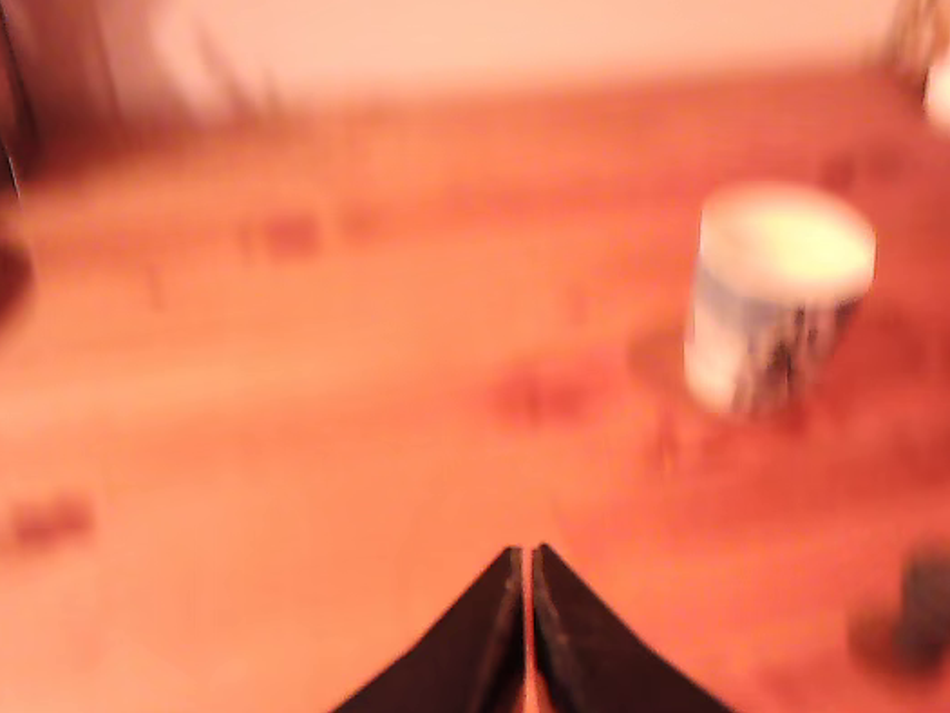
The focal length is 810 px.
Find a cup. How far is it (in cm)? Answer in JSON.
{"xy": [786, 256], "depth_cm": 44.4}
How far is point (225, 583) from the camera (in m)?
0.346
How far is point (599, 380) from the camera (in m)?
0.453
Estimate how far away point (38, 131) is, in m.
0.633
